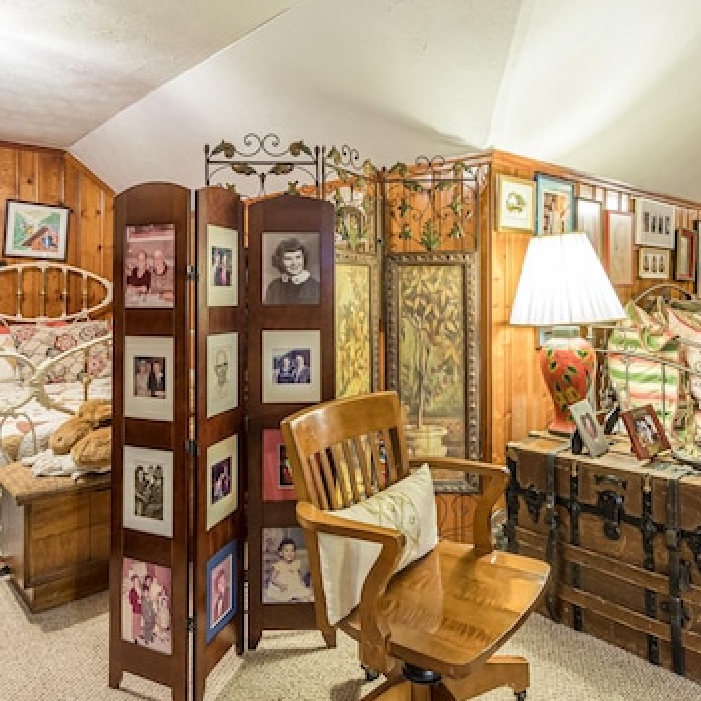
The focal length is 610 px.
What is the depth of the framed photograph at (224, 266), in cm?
203.8
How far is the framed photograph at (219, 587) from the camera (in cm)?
203.3
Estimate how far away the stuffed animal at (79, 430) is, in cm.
271.5
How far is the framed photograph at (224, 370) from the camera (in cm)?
203.9
